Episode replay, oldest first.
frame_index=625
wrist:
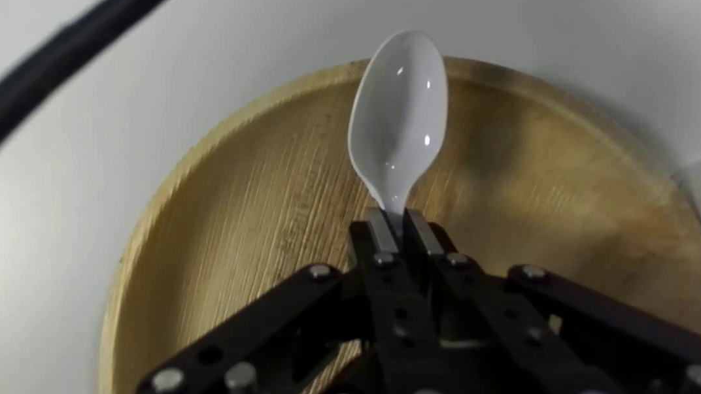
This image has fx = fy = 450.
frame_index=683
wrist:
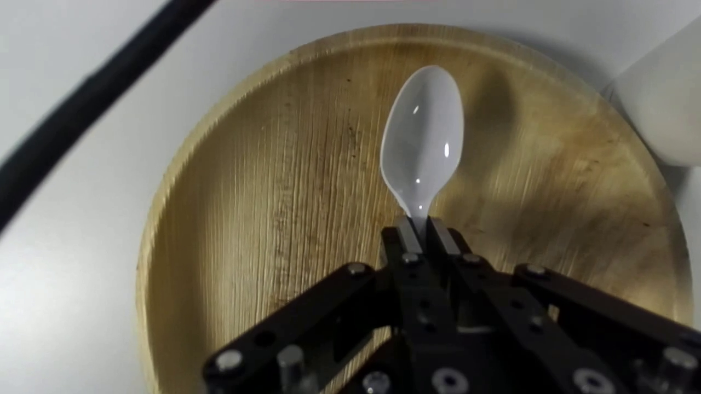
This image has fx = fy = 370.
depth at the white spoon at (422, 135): 168 mm
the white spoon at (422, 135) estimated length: 63 mm
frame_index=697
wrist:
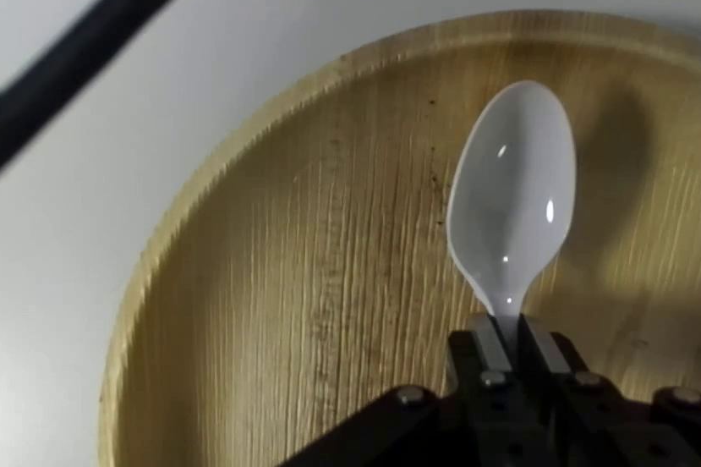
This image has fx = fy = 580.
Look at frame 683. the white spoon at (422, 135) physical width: 36 mm
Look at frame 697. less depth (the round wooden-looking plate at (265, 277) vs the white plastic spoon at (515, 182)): the white plastic spoon
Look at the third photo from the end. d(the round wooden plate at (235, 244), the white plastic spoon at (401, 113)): 98 mm
